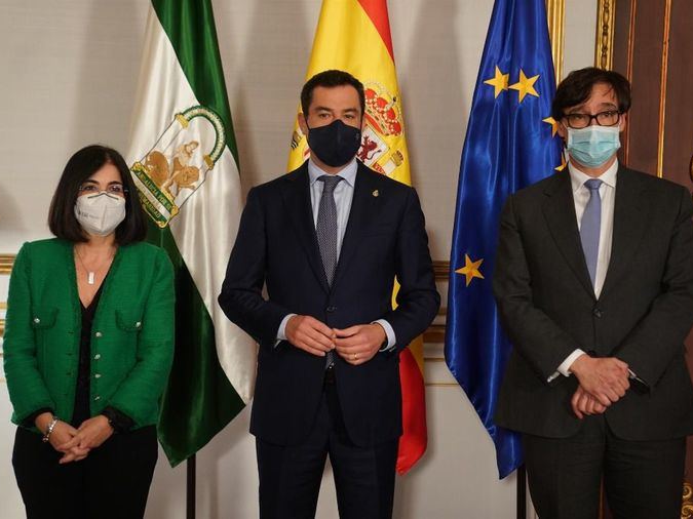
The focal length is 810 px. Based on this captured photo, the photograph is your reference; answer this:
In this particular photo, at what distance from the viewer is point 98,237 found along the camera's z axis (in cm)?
233

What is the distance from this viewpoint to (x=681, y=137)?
3.30 m

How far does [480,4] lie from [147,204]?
64.2 inches

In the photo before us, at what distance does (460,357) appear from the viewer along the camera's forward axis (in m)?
3.01

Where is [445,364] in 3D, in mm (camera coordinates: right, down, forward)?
(419, 447, 3464)

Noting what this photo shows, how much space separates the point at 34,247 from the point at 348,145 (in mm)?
921

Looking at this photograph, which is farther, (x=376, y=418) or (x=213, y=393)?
(x=213, y=393)

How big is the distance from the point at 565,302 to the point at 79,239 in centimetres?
135

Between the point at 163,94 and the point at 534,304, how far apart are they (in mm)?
1573

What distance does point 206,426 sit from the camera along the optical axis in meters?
2.98

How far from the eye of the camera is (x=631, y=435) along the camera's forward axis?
6.87ft

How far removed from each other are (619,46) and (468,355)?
144 centimetres

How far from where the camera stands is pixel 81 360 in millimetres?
2175

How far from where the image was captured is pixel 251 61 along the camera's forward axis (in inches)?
132

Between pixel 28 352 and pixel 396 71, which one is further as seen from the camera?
pixel 396 71

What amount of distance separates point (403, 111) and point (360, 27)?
0.51 m

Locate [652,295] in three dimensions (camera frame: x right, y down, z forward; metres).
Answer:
(0.81, 0.10, 2.17)

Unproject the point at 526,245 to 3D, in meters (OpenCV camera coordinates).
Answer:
(0.50, -0.04, 2.27)

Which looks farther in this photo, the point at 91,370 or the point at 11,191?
the point at 11,191

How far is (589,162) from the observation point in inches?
88.4

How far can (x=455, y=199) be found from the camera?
343 cm
